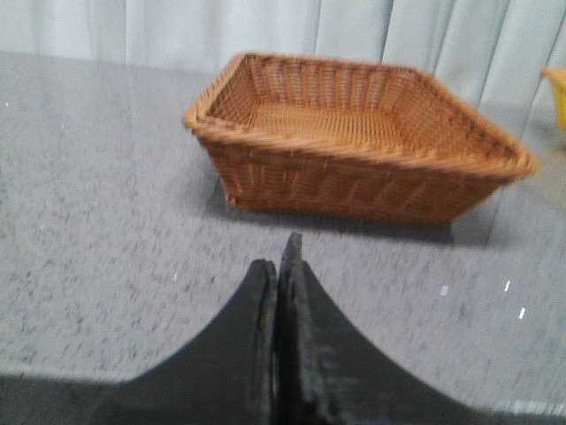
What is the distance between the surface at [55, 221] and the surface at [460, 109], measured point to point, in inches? 13.9 in
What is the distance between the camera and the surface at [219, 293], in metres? 0.237 m
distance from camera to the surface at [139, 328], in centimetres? 20.8 cm
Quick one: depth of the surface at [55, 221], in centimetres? 28.5 cm
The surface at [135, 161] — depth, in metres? 0.387 m
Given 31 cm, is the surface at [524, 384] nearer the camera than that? yep
